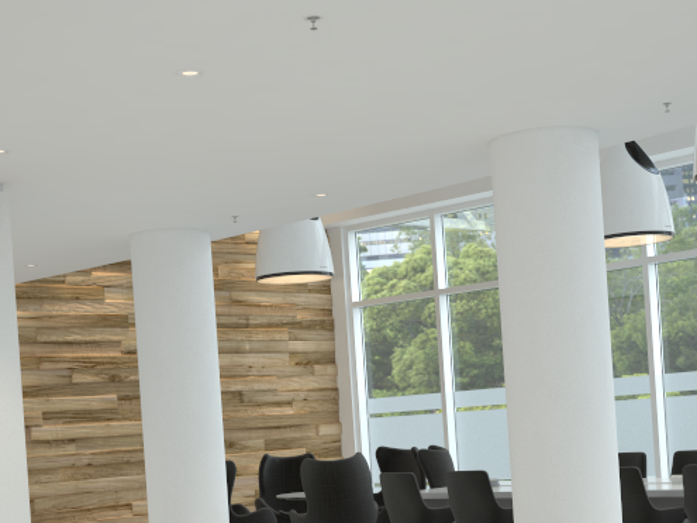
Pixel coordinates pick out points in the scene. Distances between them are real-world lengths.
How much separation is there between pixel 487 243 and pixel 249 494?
4.64 m

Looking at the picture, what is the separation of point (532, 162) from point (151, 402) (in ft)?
13.4

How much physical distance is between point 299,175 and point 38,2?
3637 millimetres

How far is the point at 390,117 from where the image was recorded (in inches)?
277

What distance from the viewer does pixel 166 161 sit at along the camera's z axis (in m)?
7.77

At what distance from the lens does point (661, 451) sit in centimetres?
1467

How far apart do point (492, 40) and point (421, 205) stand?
11.1 m

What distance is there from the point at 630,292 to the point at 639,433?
67.8 inches

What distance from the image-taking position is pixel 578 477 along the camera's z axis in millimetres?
7233

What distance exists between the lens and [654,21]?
5646 millimetres

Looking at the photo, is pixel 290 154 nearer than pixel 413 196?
Yes

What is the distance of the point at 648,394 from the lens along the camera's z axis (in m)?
15.0

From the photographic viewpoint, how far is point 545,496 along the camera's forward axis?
7262mm

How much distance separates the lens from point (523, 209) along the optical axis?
7.50m

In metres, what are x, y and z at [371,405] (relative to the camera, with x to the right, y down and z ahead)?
(0.32, 2.07, 17.93)

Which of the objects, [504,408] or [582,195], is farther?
[504,408]

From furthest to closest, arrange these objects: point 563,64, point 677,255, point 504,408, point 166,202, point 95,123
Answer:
1. point 504,408
2. point 677,255
3. point 166,202
4. point 95,123
5. point 563,64

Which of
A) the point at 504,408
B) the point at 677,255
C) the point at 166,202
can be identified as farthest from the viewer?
the point at 504,408

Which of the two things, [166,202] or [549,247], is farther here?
[166,202]

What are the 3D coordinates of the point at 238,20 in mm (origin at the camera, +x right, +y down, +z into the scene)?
(-446, -968, 5281)

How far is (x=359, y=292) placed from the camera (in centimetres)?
1818

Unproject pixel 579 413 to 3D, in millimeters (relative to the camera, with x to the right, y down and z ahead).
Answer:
(1361, 890, 7286)

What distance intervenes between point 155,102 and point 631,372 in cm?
1004
